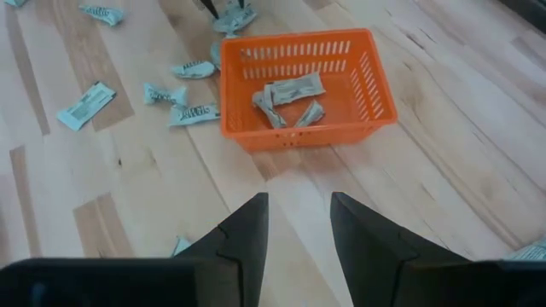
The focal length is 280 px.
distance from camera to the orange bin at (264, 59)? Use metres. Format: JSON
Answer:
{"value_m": 0.299}
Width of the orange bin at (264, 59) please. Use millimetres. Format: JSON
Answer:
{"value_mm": 153}
